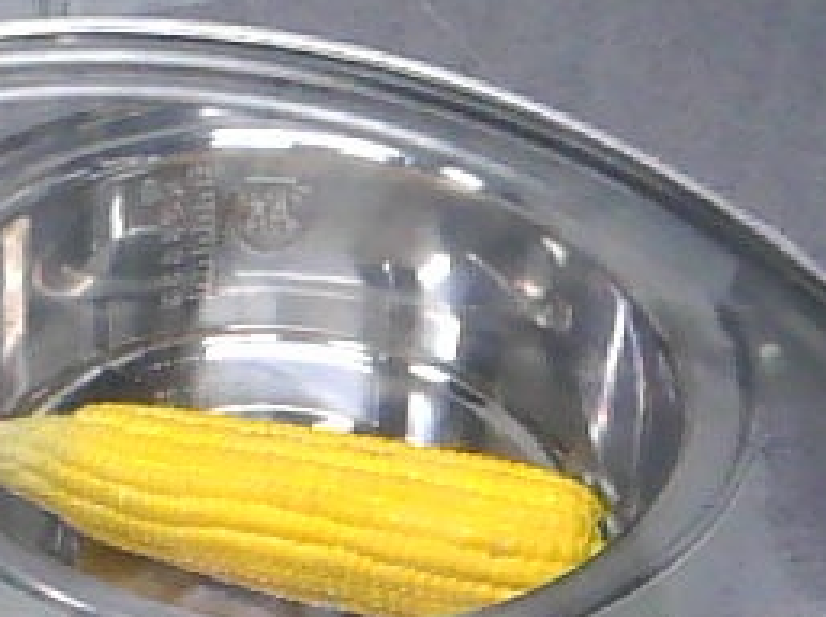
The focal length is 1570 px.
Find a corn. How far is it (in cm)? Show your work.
Location: (348, 522)
Edge pixels: (264, 588), (292, 424)
Size in the image = √((292 - 264)² + (588 - 424)²) = 166 px
Actual size ≈ 4.7 cm
Distance = focal length × actual size / size in the image = 1570 × 4.7 / 166 = 44.5 cm
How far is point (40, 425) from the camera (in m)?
0.452
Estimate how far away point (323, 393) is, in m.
0.514
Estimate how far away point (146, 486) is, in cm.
43.6
